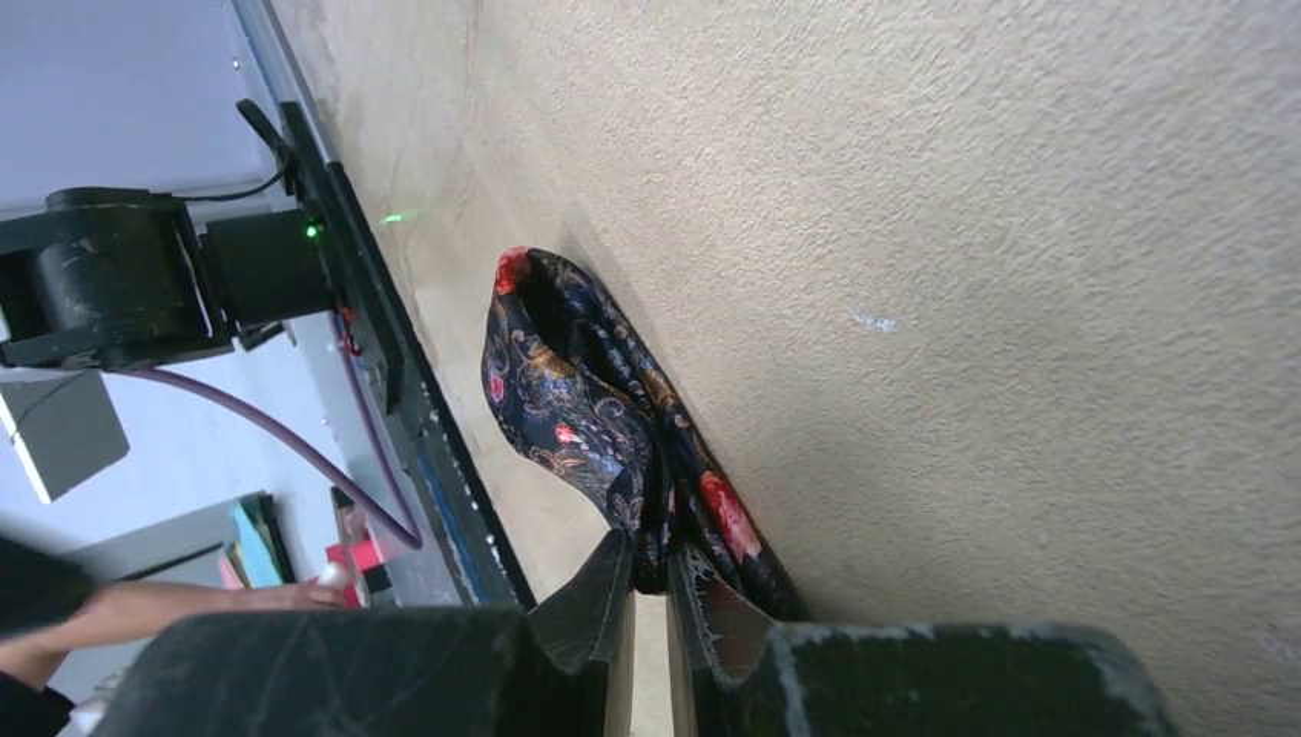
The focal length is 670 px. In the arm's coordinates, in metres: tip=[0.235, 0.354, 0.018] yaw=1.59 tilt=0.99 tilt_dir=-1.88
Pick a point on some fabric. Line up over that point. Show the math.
Fabric: at (589, 413)
Where the gripper would land: (685, 526)
Gap right in the image ≈ -0.014 m
Gap up in the image ≈ 0.027 m
Image right, in the arm's axes = (cos(yaw), sin(yaw)) = (cos(1.59), sin(1.59)) = (-0.019, 1.000)
Image up, in the arm's axes = (-sin(yaw), cos(yaw)) = (-1.000, -0.019)
Move = gap right · image right + gap up · image up = -0.014 · (-0.019, 1.000) + 0.027 · (-1.000, -0.019) = (-0.027, -0.015) m
Goal = tip + move = (0.235, 0.354) + (-0.027, -0.015) = (0.208, 0.339) m
Length of the move = √((-0.027)² + (-0.015)²) = 0.031 m
Already lined up (within 0.02 m)? 0.031 ≥ 0.02, so no
